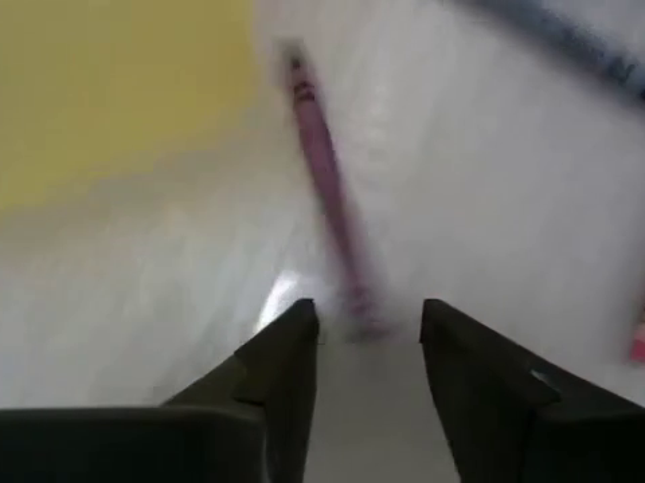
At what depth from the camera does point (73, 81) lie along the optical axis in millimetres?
140

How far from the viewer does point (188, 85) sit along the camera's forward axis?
13.7 centimetres

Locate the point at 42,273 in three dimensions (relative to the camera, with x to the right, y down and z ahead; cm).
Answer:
(-7.7, 0.9, 12.0)

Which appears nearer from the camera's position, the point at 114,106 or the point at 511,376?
the point at 511,376

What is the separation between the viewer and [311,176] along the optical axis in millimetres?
125

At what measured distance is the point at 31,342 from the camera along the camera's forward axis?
114mm

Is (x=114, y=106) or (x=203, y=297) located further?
(x=114, y=106)

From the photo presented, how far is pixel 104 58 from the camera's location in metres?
0.14

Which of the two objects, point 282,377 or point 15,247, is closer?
point 282,377

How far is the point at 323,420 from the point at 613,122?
0.386 feet

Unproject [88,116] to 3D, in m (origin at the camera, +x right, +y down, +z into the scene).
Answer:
(-0.073, -0.039, 0.135)

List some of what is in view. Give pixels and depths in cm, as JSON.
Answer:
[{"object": "purple crayon", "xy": [325, 176], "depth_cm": 12.5}]

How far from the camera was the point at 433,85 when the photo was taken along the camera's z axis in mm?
133

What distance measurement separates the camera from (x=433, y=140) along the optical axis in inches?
5.01

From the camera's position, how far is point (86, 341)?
0.11 meters

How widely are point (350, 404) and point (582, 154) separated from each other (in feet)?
0.31

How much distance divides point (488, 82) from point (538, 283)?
6.3 cm

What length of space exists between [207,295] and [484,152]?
0.288ft
